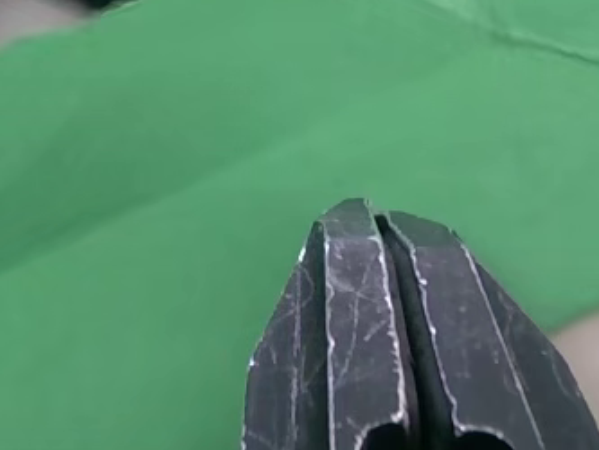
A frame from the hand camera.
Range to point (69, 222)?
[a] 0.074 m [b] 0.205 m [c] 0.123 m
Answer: [c]
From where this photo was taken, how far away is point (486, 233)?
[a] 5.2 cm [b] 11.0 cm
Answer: [b]
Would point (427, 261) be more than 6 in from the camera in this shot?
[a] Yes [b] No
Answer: [b]
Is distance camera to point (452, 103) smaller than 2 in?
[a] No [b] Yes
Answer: [a]
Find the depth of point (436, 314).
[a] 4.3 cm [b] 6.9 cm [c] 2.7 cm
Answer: [b]
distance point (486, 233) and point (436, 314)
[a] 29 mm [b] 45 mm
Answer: [b]
